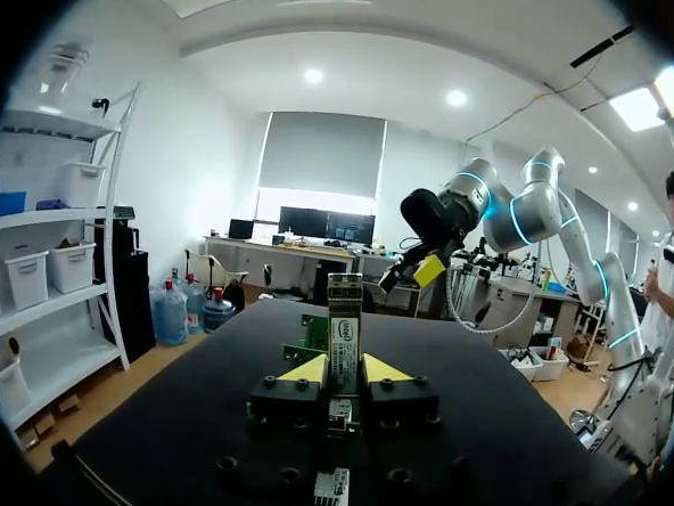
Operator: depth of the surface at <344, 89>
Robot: That's 225 centimetres.
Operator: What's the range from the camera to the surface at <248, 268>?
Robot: Estimated at 325 centimetres.
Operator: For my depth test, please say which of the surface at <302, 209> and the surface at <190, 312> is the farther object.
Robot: That would be the surface at <302, 209>.
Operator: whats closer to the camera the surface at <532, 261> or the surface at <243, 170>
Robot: The surface at <532, 261>.
